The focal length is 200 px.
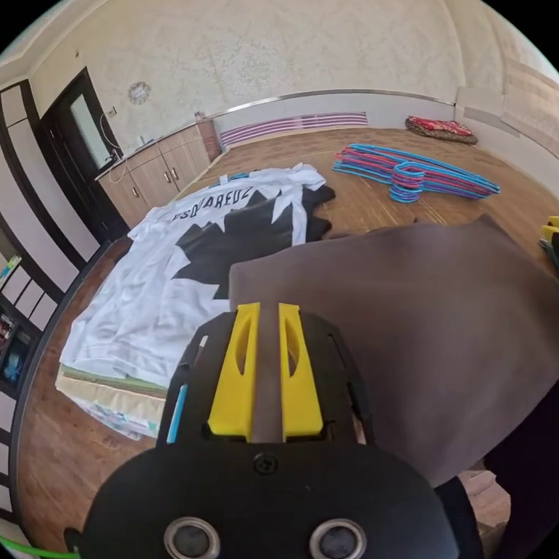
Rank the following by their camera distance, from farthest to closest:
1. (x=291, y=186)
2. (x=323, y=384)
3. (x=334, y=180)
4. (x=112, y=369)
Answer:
(x=334, y=180) > (x=291, y=186) > (x=112, y=369) > (x=323, y=384)

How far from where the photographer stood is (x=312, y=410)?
0.201 feet

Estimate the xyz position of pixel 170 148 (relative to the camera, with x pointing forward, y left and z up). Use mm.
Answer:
(1293, 825, 1043)

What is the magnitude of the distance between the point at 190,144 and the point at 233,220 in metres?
1.365

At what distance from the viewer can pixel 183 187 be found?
1.534 metres

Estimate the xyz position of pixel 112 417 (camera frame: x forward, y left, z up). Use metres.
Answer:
(0.208, 0.267, -0.211)

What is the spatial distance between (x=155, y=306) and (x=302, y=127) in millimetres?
1859

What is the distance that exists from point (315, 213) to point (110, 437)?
1.271m

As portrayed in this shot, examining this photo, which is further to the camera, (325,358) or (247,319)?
(247,319)

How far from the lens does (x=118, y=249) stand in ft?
7.182

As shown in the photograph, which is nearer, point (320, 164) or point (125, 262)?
point (125, 262)

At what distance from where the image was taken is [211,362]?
0.259 ft

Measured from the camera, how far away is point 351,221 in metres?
0.382

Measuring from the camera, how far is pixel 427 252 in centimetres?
22.5

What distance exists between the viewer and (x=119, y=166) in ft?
4.250

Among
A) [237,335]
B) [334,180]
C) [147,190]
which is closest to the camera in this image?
[237,335]

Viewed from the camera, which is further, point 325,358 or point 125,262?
point 125,262

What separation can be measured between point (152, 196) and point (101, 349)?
1.770 m

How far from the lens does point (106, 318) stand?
0.321m

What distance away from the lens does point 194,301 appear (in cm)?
28.9

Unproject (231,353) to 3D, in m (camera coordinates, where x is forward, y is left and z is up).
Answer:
(0.084, 0.021, -0.032)

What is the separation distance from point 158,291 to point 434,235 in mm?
443

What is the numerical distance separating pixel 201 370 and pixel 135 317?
0.913 ft
